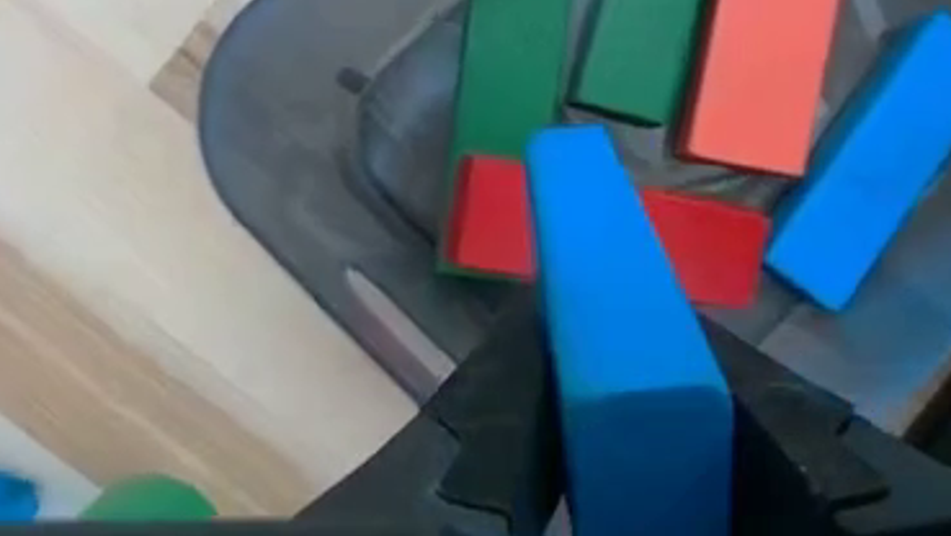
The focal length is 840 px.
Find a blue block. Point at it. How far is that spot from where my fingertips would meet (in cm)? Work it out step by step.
Where the fingertips would meet: at (612, 344), depth ≈ 10.9 cm
Blue block: at (643, 390), depth ≈ 7.6 cm
Forward = object depth - fingertip depth = 7.6 - 10.9 = -3.3 cm
Right of the fingertips ≈ 0.0 cm
Down from the fingertips ≈ -0.1 cm
Distance = √(forward² + right² + down²) = √((-3.3)² + 0.0² + (-0.1)²) = 3.3 cm
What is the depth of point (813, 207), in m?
0.202
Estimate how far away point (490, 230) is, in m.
0.184
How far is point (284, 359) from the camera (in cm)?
21.6
